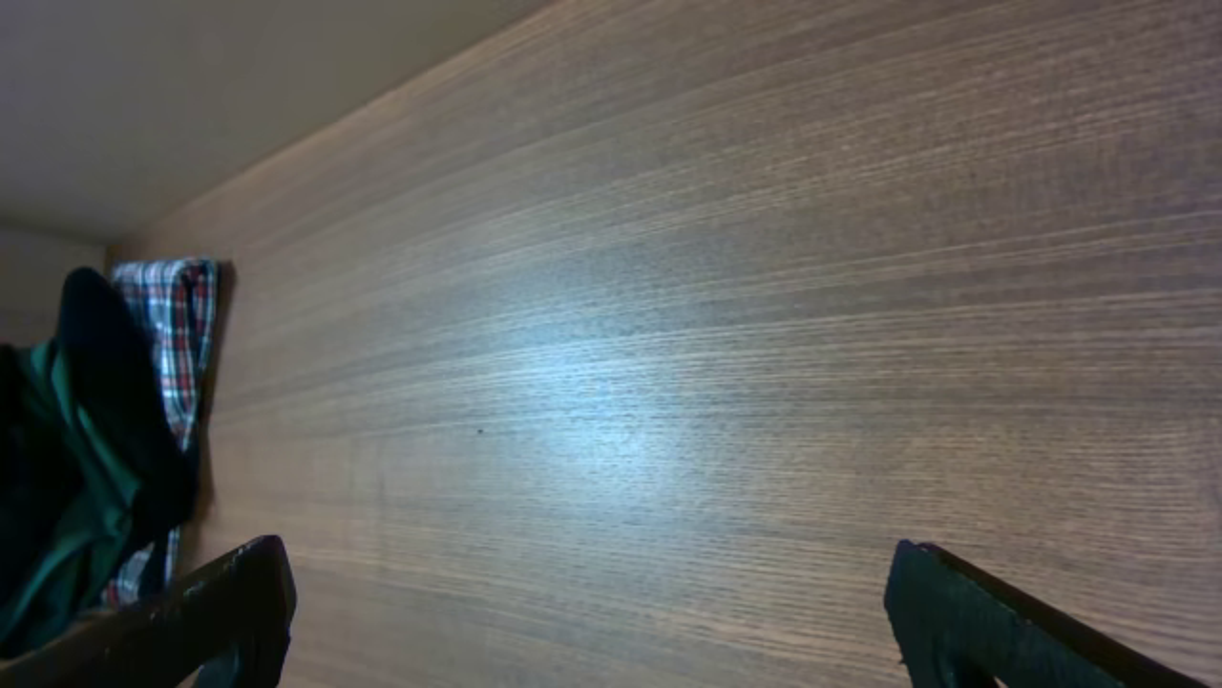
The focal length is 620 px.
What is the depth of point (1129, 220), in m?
0.222
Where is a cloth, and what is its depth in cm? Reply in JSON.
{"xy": [90, 457], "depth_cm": 57.6}
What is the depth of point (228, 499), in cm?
57.4
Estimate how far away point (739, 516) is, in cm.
29.1
